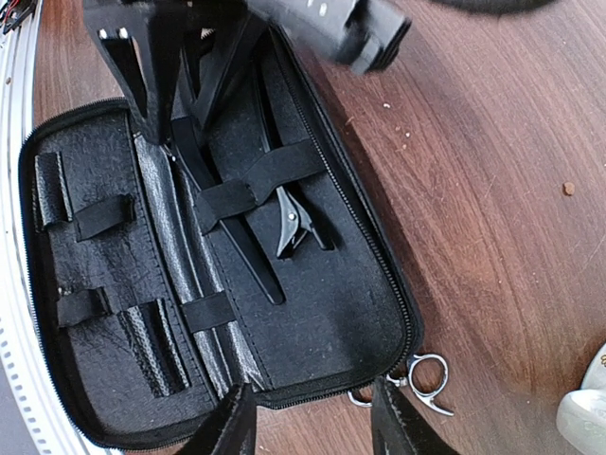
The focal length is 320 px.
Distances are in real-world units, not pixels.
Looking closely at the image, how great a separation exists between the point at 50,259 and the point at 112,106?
0.362 ft

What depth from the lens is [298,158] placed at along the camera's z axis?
151mm

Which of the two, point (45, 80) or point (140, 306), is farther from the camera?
point (45, 80)

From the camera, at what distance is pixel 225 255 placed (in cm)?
16.5

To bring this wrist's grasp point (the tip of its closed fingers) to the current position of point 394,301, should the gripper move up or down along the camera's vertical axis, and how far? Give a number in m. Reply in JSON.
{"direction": "up", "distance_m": 0.020}

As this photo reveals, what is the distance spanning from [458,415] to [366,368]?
7.3 cm

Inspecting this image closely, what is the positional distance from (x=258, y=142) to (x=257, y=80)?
0.039 meters

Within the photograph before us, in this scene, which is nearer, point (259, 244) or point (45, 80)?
point (259, 244)

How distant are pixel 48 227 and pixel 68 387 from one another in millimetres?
101

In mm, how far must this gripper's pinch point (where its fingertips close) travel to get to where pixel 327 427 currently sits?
92

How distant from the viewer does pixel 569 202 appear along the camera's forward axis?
154 mm

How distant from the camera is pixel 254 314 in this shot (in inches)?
6.34

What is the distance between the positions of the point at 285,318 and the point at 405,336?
5.9 cm

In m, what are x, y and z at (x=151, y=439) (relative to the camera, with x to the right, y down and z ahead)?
(-0.089, 0.121, 0.140)

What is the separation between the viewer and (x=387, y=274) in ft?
0.460

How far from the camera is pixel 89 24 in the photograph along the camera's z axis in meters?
0.107

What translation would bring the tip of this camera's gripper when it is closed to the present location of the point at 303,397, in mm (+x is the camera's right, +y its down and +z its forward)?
(-4, 31, 52)

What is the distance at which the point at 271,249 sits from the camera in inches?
6.24

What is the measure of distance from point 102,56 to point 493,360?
0.264 meters

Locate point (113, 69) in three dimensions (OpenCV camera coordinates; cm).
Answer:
(-9.7, -7.7, 12.6)

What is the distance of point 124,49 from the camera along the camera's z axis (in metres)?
0.126

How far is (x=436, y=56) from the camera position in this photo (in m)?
0.176

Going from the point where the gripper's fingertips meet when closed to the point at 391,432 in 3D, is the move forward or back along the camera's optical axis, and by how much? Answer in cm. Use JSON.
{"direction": "back", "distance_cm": 1.9}

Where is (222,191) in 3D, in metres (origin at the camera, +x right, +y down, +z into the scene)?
(-0.044, -0.017, 0.162)
